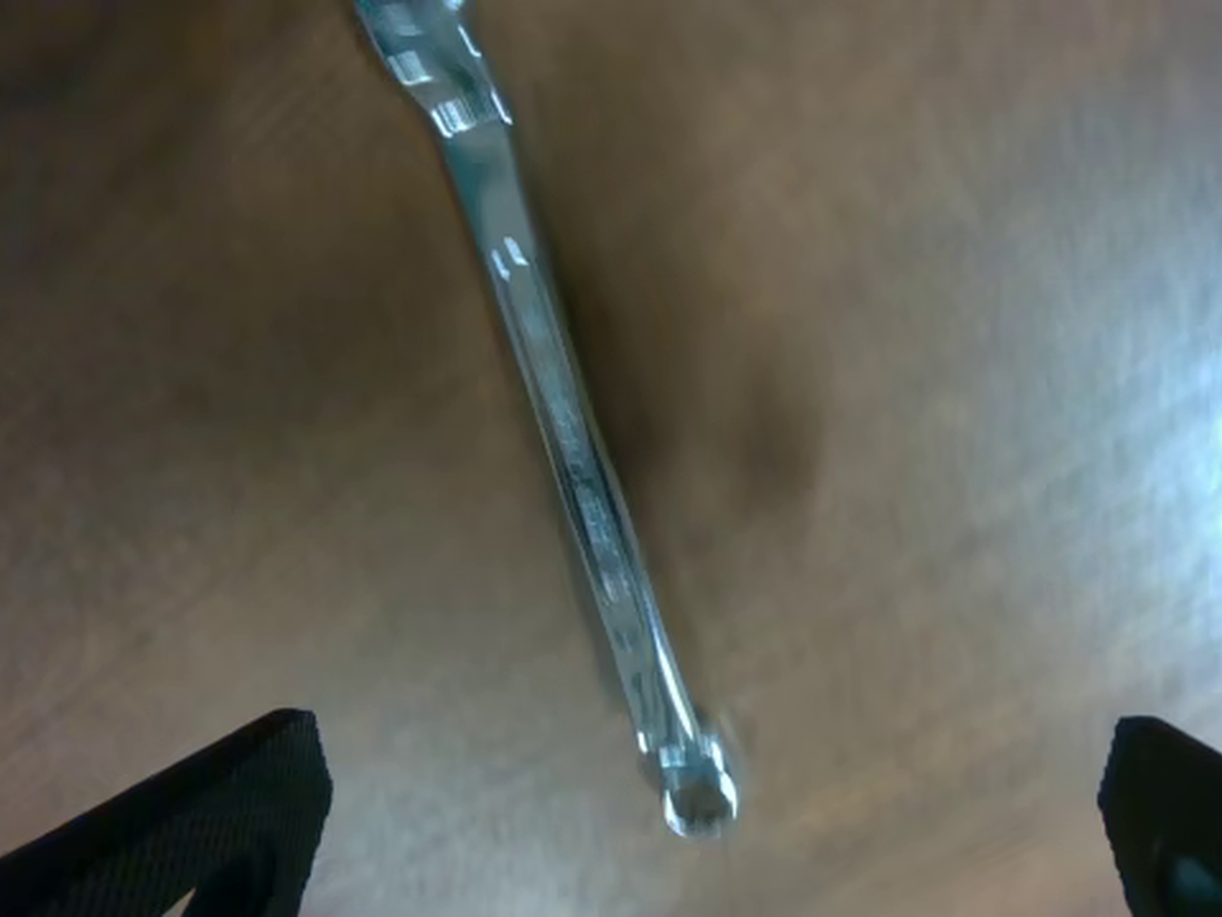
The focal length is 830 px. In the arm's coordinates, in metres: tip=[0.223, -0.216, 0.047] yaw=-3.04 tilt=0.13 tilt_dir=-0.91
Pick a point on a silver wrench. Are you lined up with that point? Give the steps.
Silver wrench: at (434, 62)
Where the gripper would land: (736, 546)
Error right in the image ≈ -0.047 m
Error up in the image ≈ 0.081 m
Image right, in the arm's axes = (cos(yaw), sin(yaw)) = (cos(-3.04), sin(-3.04)) = (-0.995, -0.101)
Image up, in the arm's axes = (-sin(yaw), cos(yaw)) = (0.101, -0.995)
Move = error right × image right + error up × image up = -0.047 × (-0.995, -0.101) + 0.081 × (0.101, -0.995) = (0.055, -0.076) m
New position = tip + move = (0.223, -0.216) + (0.055, -0.076) = (0.278, -0.292) m
Length of the move = √(0.055² + (-0.076)²) = 0.094 m
Lined up (within 0.02 m)? 0.094 ≥ 0.02, so no
